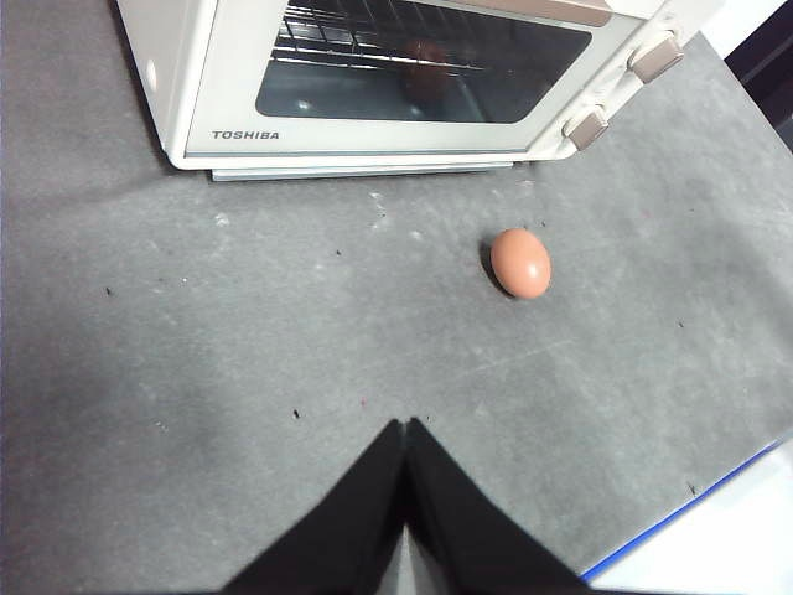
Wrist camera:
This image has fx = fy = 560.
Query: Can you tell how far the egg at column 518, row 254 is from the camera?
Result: ~43.9cm
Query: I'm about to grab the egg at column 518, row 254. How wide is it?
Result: ~4.7cm
